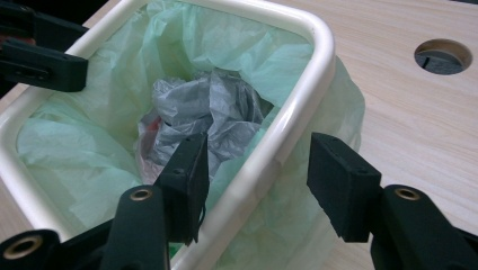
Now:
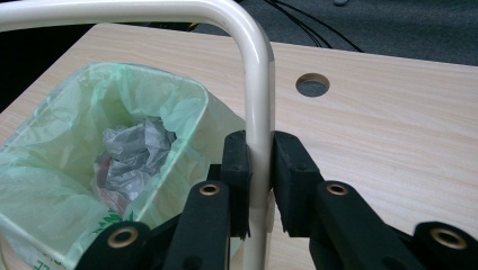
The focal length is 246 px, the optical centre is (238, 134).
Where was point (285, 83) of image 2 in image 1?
[398, 51]
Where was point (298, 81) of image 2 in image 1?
[417, 49]
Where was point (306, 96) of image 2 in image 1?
[429, 72]
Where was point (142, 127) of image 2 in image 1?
[206, 83]
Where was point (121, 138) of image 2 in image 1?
[176, 96]
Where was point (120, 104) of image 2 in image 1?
[180, 47]
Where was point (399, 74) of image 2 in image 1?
out of view
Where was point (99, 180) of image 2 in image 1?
[144, 148]
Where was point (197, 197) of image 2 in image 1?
on the gripper
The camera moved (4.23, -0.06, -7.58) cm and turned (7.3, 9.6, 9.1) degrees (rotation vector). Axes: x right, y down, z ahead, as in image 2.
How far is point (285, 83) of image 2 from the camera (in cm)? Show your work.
In image 1: (398, 51)
Lens distortion: small
Without the rotation = (398, 51) rotated by (-7.3, -9.6, -9.1) degrees = (330, 72)
Parallax in x = 330 - 285 = 45 px
Pixels from centre = 330 - 238 = 92 px
Depth = (focal length * move right - pixels from centre * move ahead) / parallax = (246 * 4.23 - 92 * (-7.58)) / 45 = (1040.58 - (-697.36)) / 45 = 1737.94 / 45 = 38.6 cm
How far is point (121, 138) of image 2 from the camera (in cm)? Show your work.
In image 1: (176, 96)
Lens distortion: small
Without the rotation = (176, 96) rotated by (-7.3, -9.6, -9.1) degrees = (128, 140)
Parallax in x = 128 - 121 = 7 px, too small to triangulate
Estimated depth ≈ 24.4 cm
